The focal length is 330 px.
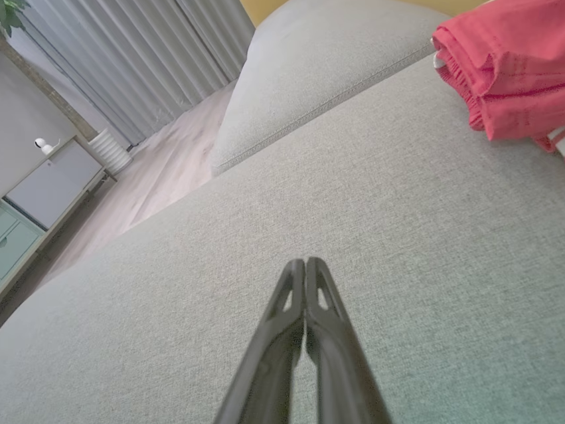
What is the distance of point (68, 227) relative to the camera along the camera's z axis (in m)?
2.772

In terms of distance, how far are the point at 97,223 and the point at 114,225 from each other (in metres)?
0.379

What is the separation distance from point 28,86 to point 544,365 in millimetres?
4031

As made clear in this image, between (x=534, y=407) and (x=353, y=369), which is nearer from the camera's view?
(x=353, y=369)

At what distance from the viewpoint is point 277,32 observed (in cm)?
145.4

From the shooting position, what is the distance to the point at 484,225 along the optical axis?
175 mm

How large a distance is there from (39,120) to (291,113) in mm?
3331

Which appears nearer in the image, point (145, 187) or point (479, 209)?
point (479, 209)

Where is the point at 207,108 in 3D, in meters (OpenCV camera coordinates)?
(-0.707, -0.974, 3.252)

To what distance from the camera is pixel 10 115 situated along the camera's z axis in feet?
9.299

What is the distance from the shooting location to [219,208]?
1.208 ft

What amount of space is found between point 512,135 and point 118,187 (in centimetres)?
306.2

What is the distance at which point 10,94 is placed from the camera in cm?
293.0

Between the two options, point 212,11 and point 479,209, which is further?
point 212,11

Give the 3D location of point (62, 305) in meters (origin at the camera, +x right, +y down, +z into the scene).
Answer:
(-0.293, 0.124, 0.436)

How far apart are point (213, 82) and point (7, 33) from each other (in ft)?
5.735

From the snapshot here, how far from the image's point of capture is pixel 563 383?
113mm

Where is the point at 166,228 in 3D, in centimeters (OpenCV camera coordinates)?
(-14.4, 2.1, 41.9)

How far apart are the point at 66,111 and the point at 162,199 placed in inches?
79.47

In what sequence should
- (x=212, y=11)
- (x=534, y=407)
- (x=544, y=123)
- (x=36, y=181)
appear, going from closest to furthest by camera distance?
(x=534, y=407), (x=544, y=123), (x=36, y=181), (x=212, y=11)

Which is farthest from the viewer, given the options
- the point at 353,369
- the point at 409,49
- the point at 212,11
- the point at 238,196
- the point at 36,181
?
the point at 212,11

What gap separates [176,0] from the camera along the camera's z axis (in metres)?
3.322

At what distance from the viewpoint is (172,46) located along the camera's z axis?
11.581 feet
